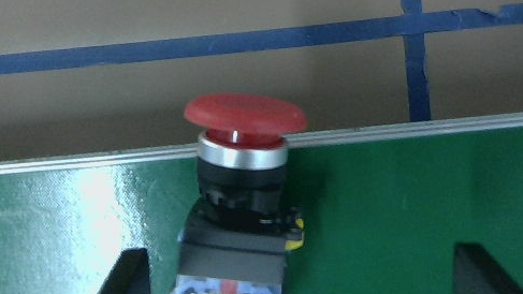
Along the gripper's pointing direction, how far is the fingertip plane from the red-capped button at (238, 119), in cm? 1.2
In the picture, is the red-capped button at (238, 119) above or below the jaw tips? above
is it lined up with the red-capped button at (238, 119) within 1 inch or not no
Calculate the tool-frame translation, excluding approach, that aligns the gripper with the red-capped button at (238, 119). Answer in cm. left by 1.9, up by 4.2
